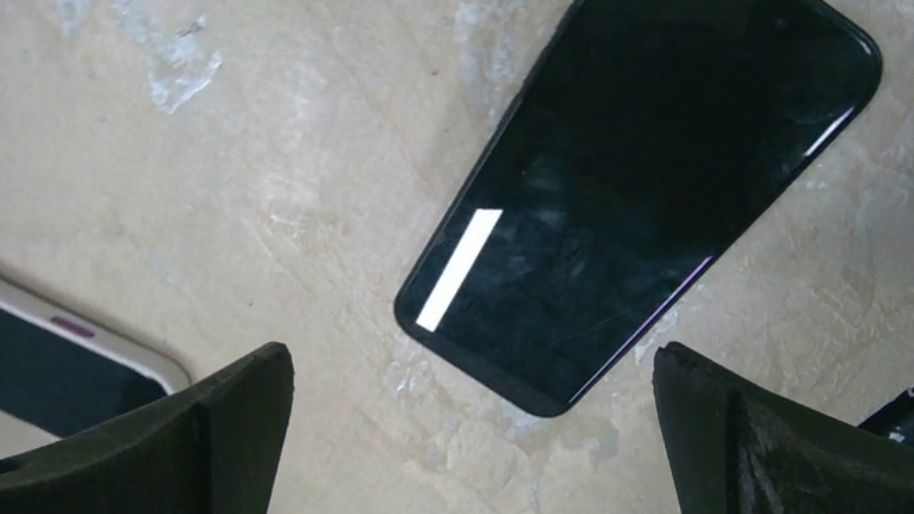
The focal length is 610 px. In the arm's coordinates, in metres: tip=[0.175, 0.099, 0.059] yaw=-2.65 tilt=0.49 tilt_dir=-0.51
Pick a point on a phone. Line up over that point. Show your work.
Phone: pixel (706, 74)
Going straight down, the gripper lands at: (516, 275)
Offset right in the picture ≈ 0.046 m
Offset up in the picture ≈ 0.061 m
Picture right, in the arm's axes = (cos(yaw), sin(yaw)) = (cos(-2.65), sin(-2.65)) = (-0.882, -0.472)
Picture up, in the arm's axes = (-sin(yaw), cos(yaw)) = (0.472, -0.882)
Move = offset right · picture right + offset up · picture up = 0.046 · (-0.882, -0.472) + 0.061 · (0.472, -0.882) = (-0.012, -0.076) m
Goal = tip + move = (0.175, 0.099) + (-0.012, -0.076) = (0.163, 0.023) m
Length of the move = √((-0.012)² + (-0.076)²) = 0.077 m
Already lined up (within 0.02 m)? 0.077 ≥ 0.02, so no
